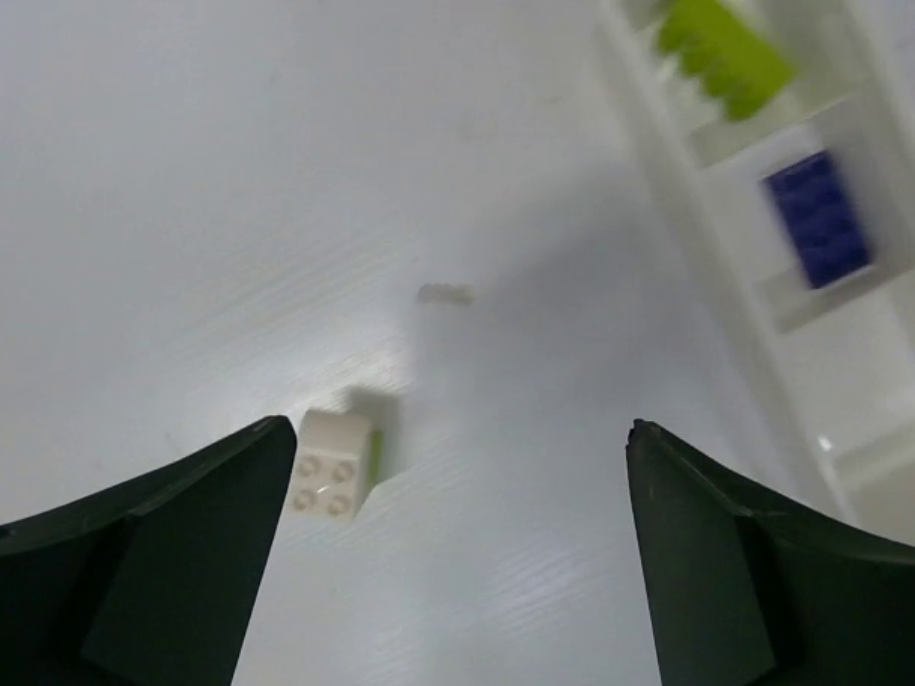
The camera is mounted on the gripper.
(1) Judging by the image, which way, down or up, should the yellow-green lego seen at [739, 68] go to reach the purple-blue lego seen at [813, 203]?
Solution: down
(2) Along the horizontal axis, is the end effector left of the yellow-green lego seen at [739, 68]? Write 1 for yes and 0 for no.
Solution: 1
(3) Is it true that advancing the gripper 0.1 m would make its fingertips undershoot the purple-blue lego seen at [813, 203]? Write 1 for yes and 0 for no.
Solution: 1
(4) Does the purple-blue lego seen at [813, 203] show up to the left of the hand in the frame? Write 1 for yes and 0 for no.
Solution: 0
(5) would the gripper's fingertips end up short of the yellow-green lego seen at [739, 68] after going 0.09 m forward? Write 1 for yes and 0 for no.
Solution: 1
